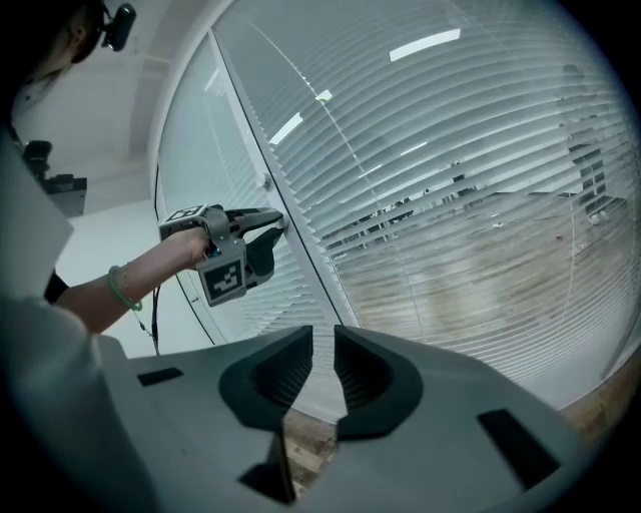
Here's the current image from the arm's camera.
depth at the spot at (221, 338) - 1110 mm
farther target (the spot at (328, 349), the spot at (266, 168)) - the spot at (328, 349)
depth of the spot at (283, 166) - 302 mm
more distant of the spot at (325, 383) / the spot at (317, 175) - the spot at (325, 383)
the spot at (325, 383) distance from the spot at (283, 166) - 680 mm
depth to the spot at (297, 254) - 341 mm
